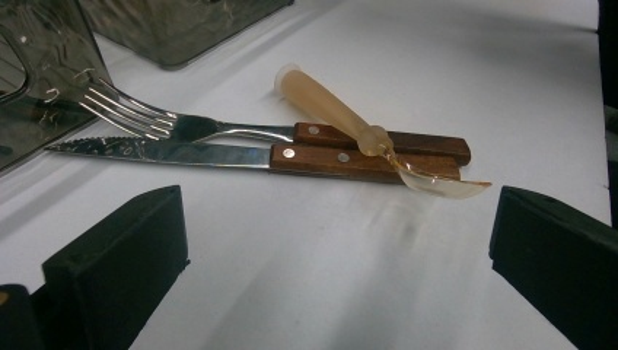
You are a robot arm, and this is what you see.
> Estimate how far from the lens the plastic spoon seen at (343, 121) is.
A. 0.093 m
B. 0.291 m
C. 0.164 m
C
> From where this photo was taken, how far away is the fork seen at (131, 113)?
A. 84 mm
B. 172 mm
B
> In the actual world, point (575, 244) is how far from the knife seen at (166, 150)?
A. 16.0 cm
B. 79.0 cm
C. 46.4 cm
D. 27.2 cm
A
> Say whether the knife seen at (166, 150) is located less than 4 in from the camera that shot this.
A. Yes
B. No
B
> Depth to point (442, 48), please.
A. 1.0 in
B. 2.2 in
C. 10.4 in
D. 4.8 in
C
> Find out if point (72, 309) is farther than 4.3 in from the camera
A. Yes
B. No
B
